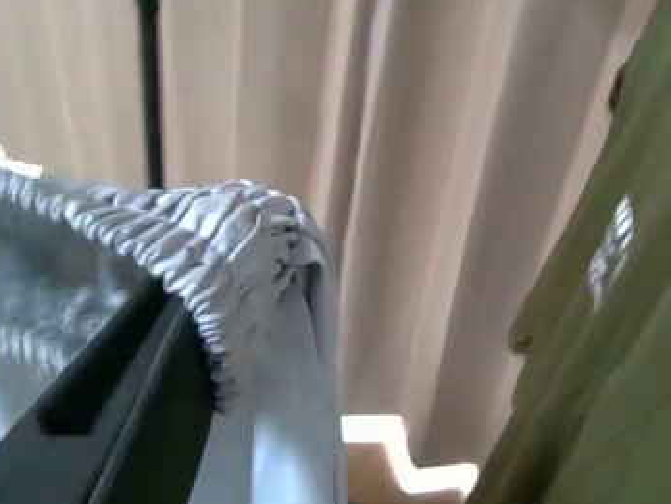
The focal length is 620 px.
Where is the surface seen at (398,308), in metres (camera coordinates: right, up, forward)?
(0.101, -0.089, 0.972)

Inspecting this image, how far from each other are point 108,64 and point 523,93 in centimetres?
67.6

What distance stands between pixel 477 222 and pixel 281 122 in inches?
11.91

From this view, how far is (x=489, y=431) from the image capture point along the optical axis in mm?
1002

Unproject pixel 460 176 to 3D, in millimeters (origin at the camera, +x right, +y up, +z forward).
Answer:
(163, 98, 794)

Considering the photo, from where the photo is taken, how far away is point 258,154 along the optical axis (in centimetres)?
92.8

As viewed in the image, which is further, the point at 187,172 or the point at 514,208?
the point at 187,172

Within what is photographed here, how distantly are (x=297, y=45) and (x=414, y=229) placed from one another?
28.7 centimetres

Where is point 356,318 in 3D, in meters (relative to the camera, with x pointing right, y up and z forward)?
(0.036, -0.106, 0.995)

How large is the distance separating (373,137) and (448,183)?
4.56 inches

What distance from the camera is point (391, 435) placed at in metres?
1.107

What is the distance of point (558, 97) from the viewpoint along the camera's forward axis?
667 millimetres

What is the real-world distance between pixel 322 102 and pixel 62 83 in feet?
1.638

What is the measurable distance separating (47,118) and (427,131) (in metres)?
0.772

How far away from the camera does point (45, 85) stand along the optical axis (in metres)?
1.174

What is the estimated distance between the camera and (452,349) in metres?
0.942

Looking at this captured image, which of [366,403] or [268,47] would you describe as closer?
[268,47]

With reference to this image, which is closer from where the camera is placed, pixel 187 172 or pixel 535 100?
pixel 535 100

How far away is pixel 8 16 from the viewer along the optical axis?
111.5 cm

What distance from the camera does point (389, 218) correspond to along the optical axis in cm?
86.7

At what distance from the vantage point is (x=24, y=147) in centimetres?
129.3
